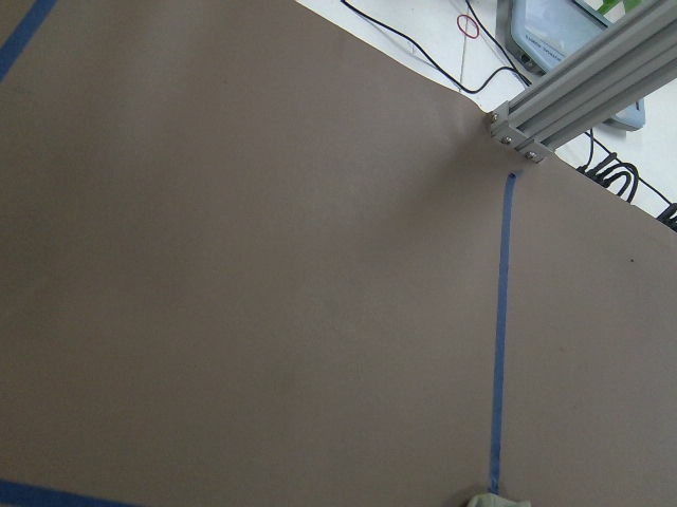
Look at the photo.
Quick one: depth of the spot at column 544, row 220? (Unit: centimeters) 48.7
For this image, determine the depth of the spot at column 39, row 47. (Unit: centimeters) 30.1
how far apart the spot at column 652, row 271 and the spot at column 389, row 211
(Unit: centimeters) 35.3
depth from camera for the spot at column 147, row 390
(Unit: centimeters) 26.9
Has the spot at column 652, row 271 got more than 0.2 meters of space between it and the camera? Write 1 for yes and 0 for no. 1
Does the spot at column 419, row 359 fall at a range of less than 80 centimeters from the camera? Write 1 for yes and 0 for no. 1
